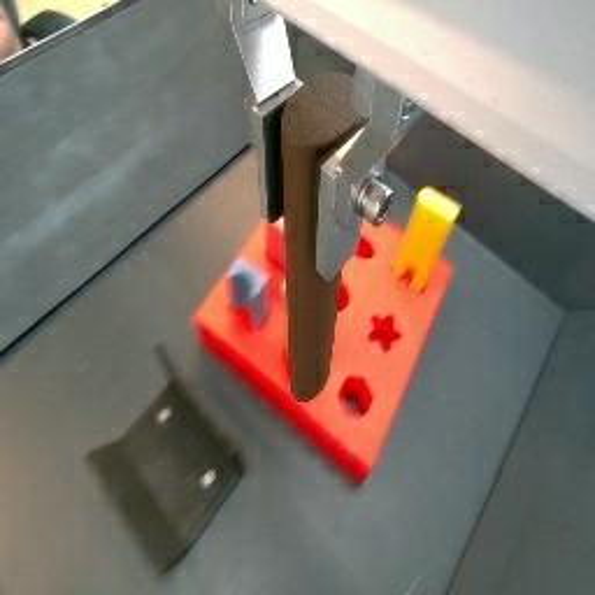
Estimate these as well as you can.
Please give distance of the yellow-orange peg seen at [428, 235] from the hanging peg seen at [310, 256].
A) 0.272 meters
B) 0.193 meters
A
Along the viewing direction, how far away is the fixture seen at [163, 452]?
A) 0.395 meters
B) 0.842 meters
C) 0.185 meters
A
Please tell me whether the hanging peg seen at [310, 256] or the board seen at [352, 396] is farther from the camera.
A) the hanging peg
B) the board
B
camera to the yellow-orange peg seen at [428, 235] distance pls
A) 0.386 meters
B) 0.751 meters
A
